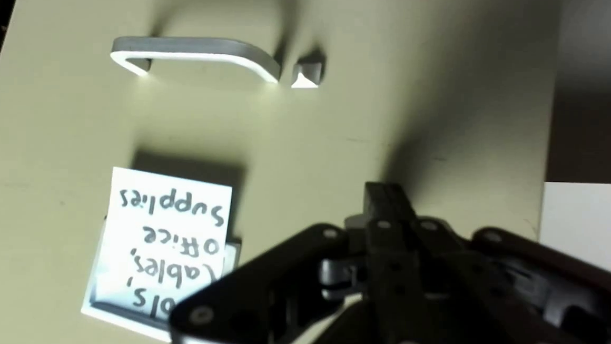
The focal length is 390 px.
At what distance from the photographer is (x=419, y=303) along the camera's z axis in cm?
8.6

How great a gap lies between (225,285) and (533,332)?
0.231 feet

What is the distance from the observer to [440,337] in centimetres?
8.4

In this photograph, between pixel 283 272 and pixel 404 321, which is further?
pixel 283 272

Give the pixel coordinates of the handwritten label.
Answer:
[164, 236]

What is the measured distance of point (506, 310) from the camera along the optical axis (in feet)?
0.27

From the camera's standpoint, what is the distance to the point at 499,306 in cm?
8.4

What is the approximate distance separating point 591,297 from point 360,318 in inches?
2.35

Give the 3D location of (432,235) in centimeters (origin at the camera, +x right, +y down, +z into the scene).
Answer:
(4.1, 2.1, 12.4)

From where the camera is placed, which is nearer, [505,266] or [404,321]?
[404,321]

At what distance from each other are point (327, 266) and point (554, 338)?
0.06 meters

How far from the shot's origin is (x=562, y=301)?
0.10 meters

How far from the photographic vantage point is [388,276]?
9.6 cm

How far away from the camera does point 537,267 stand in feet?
0.35

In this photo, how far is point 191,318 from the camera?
8.9 cm

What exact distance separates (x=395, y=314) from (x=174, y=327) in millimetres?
49

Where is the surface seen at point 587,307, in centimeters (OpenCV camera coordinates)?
(7.1, 3.4, 9.6)
